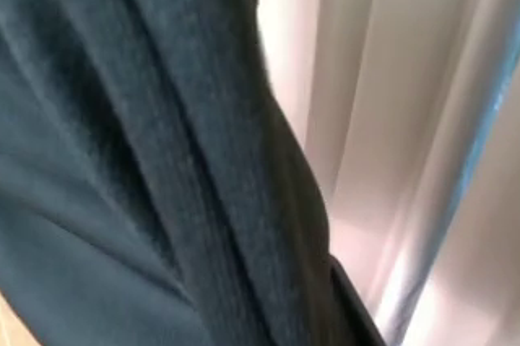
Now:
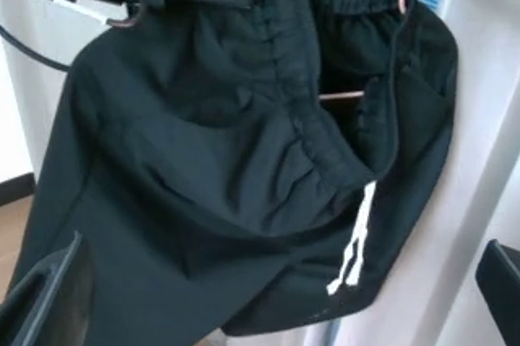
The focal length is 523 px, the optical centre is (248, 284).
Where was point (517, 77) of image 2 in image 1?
out of view
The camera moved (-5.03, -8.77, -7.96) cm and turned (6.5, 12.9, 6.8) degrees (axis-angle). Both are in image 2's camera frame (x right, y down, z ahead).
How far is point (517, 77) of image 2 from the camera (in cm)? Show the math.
Same point in image 1: out of view, so can't triangulate
Depth by eye ≈ 55.5 cm
